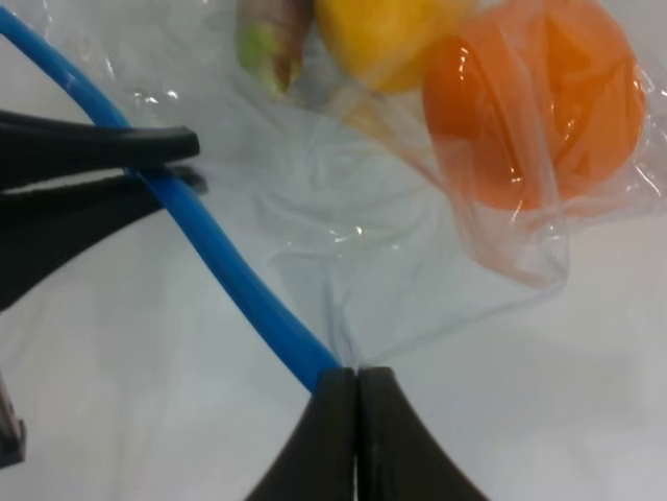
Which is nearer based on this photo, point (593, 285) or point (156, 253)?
point (593, 285)

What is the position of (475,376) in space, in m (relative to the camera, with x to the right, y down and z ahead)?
(0.056, 0.050, 0.255)

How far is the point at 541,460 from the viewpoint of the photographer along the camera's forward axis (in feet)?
0.79

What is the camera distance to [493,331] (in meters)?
0.26

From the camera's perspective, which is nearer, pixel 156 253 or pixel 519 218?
pixel 519 218

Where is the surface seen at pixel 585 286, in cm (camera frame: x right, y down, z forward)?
(9.7, 1.4, 24.8)

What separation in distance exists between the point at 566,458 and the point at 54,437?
0.808ft

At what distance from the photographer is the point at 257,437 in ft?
0.94

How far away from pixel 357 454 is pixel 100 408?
25.8cm

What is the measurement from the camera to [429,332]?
258 millimetres

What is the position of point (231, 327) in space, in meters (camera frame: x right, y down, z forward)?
(-0.050, 0.036, 0.304)

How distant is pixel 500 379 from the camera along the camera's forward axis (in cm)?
25.2

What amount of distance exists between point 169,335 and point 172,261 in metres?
0.04

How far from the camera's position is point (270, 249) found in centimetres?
27.3

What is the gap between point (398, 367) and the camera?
0.871 ft

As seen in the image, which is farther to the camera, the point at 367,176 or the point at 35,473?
the point at 35,473

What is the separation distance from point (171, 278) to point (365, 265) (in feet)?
0.38

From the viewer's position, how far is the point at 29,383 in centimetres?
34.2

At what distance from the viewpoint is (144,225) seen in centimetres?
33.9

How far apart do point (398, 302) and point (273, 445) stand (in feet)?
0.29

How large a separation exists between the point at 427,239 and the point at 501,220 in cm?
3.0
